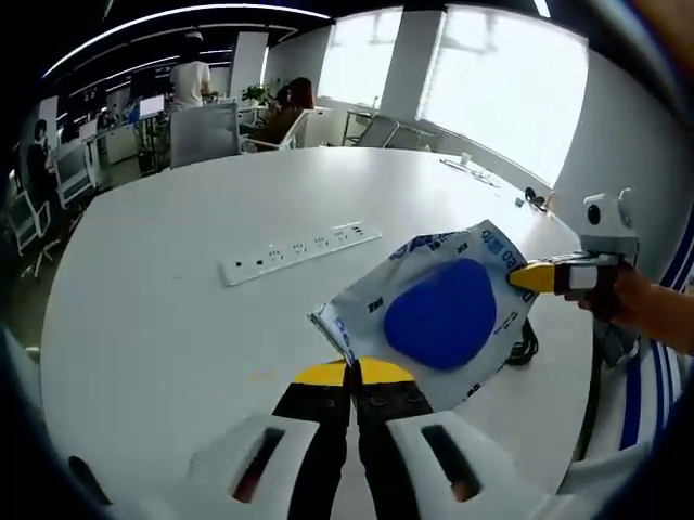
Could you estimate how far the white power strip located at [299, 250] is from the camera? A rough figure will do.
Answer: ~14 in
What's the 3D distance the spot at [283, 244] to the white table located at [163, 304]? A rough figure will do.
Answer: ~9 in
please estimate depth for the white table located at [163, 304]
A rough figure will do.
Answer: ~9 in
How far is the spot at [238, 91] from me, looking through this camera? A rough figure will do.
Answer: ~148 in
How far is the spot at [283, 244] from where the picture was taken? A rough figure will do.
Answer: ~15 in
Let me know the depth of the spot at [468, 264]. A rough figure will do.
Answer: ~7 in
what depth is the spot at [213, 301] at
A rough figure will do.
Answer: ~10 in
